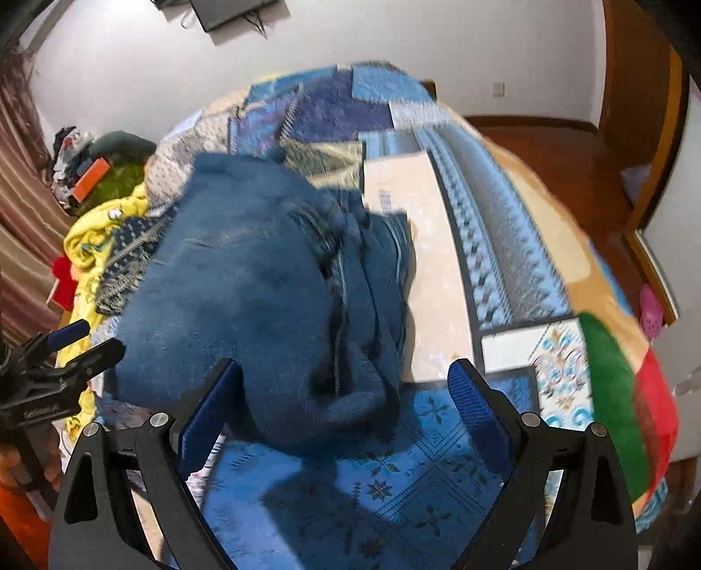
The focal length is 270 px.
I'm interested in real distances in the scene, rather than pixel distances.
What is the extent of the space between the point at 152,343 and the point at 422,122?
0.53m

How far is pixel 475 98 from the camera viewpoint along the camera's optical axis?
1.20 meters

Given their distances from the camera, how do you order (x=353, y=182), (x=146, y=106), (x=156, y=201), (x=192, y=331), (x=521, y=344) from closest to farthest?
1. (x=192, y=331)
2. (x=521, y=344)
3. (x=353, y=182)
4. (x=156, y=201)
5. (x=146, y=106)

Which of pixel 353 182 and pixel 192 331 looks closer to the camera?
pixel 192 331

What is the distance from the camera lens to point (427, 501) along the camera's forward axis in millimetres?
105

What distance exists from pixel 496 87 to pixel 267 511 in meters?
1.86

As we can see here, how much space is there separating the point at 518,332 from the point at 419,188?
0.19 meters

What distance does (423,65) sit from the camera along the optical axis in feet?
3.49

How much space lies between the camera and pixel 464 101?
1222 millimetres

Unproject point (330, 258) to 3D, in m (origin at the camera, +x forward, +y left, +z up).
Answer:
(0.183, 0.013, 0.018)

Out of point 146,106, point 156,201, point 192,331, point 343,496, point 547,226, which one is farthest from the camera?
point 146,106

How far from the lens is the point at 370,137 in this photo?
0.43 meters

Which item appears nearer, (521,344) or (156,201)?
(521,344)

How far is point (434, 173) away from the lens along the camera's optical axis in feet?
0.97

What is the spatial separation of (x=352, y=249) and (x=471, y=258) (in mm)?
102

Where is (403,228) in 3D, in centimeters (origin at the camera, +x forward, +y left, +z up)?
(24.0, -4.8, 5.1)

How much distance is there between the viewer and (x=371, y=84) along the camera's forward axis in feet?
1.76

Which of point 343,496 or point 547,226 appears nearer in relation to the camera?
point 343,496

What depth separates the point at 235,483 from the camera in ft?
0.38

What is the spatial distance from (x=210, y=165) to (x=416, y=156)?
25.8 centimetres

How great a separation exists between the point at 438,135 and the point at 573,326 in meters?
0.35

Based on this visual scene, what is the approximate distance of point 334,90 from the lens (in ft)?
1.64

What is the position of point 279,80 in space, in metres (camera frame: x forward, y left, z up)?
(0.628, 0.205, 0.610)
